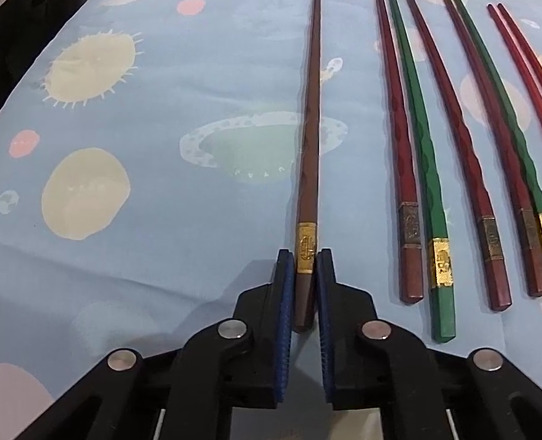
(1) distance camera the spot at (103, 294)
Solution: ~12.9 centimetres.
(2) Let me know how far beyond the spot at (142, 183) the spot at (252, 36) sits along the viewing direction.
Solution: ~4.1 centimetres.
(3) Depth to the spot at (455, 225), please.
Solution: ~13.7 centimetres.
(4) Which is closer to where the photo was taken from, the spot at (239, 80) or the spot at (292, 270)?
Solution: The spot at (292, 270).
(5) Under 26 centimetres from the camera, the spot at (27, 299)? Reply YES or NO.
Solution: YES.
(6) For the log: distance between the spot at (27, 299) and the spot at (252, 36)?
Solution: ~18.3 centimetres.
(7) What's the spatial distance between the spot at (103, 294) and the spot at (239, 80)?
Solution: ~12.2 centimetres.
